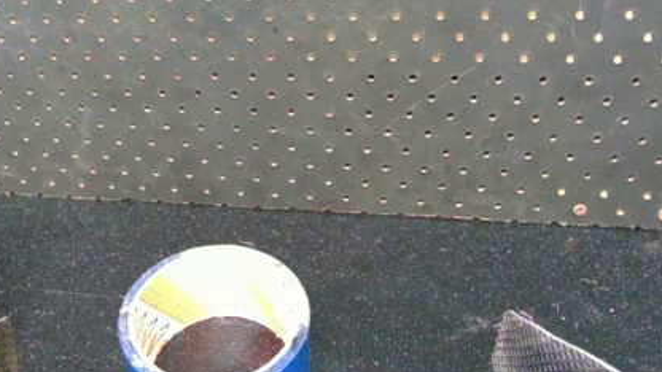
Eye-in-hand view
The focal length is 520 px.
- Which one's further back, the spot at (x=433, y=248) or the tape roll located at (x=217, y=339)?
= spot at (x=433, y=248)
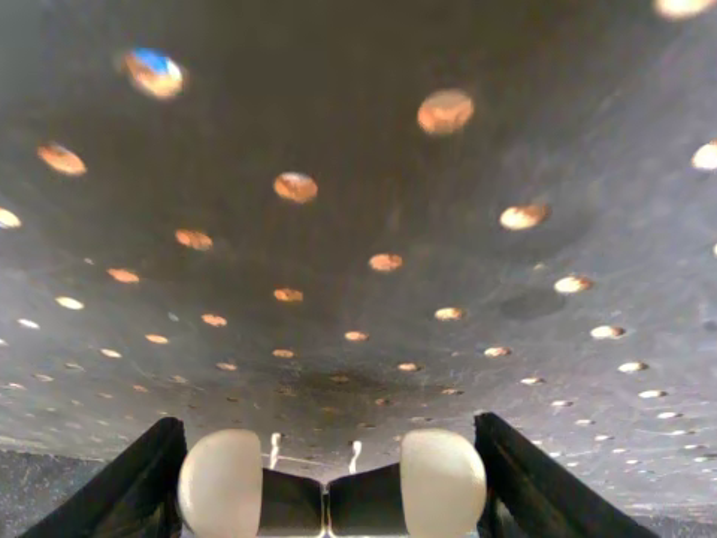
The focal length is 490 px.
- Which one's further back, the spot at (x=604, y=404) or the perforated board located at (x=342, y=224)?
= spot at (x=604, y=404)
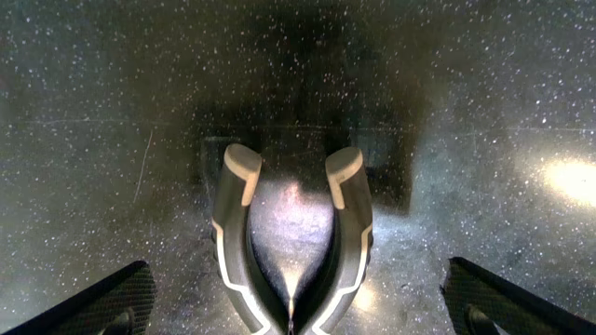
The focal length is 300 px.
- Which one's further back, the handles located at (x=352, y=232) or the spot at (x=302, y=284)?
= spot at (x=302, y=284)
